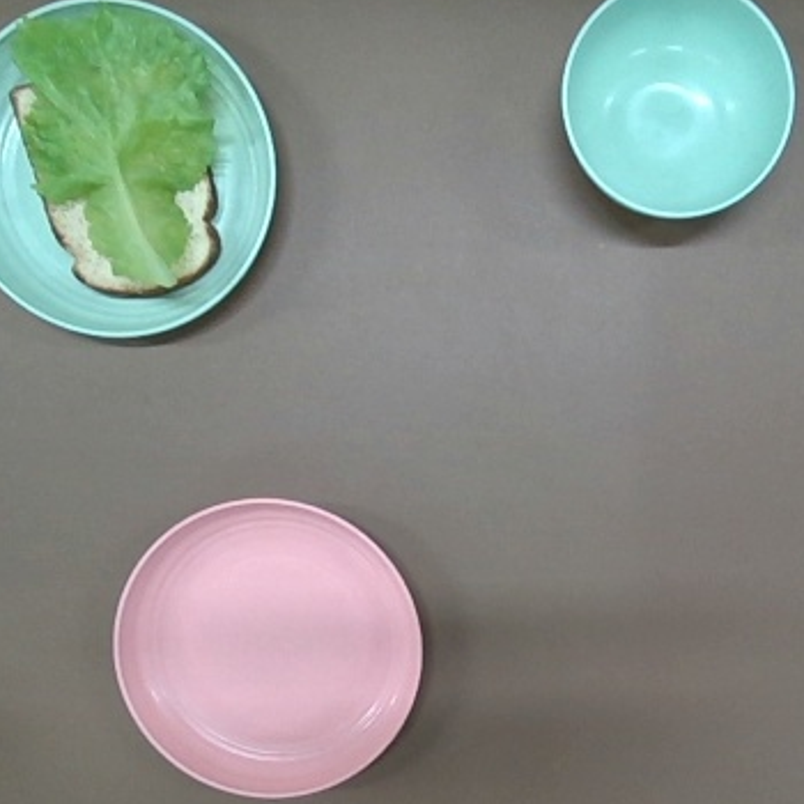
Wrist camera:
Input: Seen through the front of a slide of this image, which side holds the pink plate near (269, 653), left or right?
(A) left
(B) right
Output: A
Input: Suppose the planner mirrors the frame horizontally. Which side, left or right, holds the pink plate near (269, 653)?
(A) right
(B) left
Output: A
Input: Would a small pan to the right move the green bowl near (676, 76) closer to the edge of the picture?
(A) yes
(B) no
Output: B
